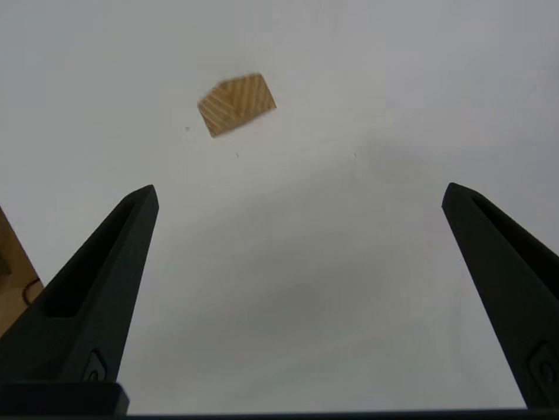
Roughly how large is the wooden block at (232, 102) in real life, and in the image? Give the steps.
Real size ≈ 4.7 cm
Edges: (202, 117), (266, 86)
Apparent size = √((266 − 202)² + (117 − 86)²) = 71 px
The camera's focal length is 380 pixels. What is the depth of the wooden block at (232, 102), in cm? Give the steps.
Distance = focal length × real size / apparent size = 380 × 4.7 / 71 = 25.2 cm
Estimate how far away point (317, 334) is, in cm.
27.3
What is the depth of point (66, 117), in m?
0.26
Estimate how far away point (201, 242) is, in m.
0.27
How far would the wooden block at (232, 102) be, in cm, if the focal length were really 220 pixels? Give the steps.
Distance = focal length × real size / apparent size = 220 × 4.7 / 71 = 14.6 cm
